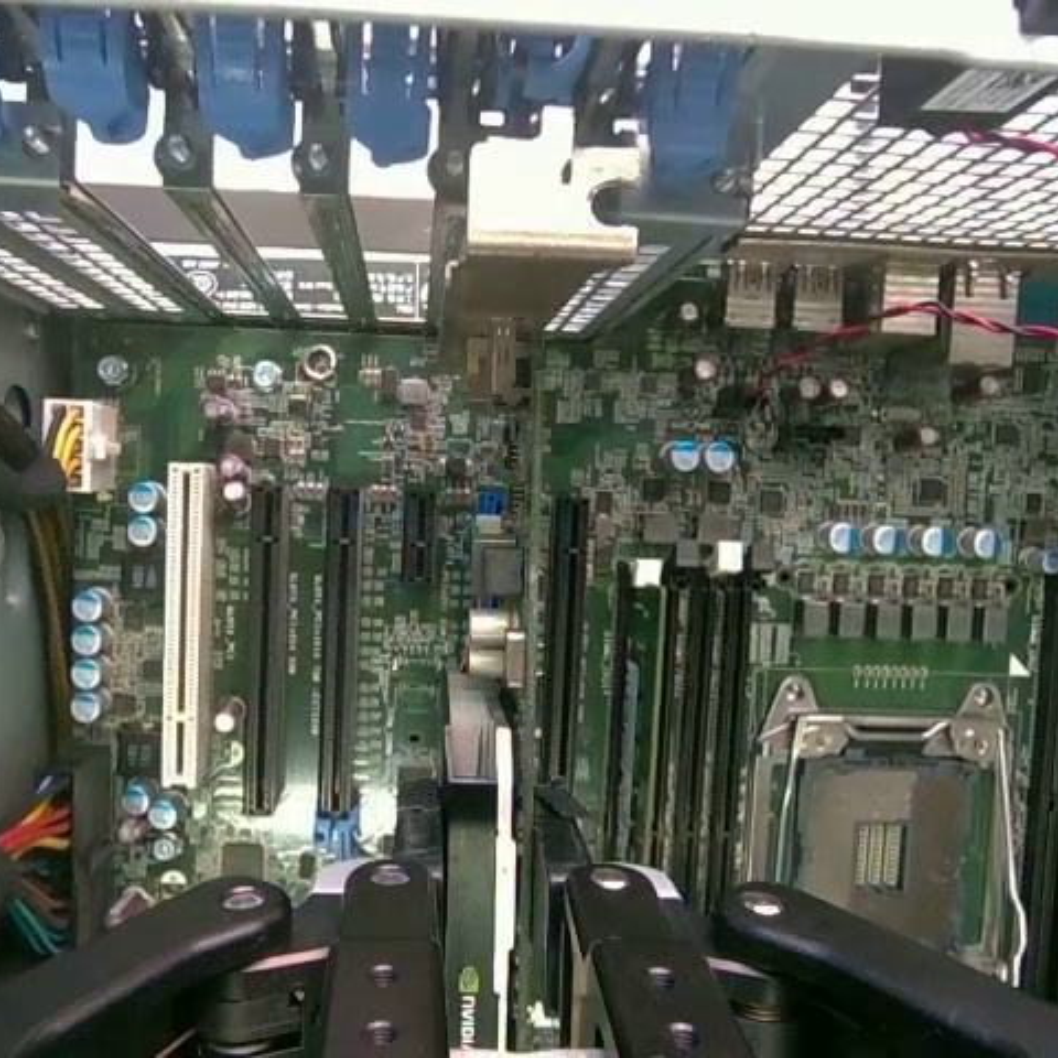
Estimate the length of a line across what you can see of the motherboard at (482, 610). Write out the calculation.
Actual size ≈ 27.3 cm
Edge pixels: (78, 583), (1041, 649)
Size in the image = √((1041 − 78)² + (649 − 583)²) = 965 px
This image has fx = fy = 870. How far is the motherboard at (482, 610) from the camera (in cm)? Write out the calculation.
Distance from the camera = focal length × actual size ÷ size in the image = 870 × 27.3 ÷ 965 = 24.6 cm
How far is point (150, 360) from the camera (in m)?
0.235
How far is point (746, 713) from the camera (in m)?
0.245
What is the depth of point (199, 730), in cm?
23.0
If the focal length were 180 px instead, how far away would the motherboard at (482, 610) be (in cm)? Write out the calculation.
Distance from the camera = focal length × actual size ÷ size in the image = 180 × 27.3 ÷ 965 = 5.1 cm
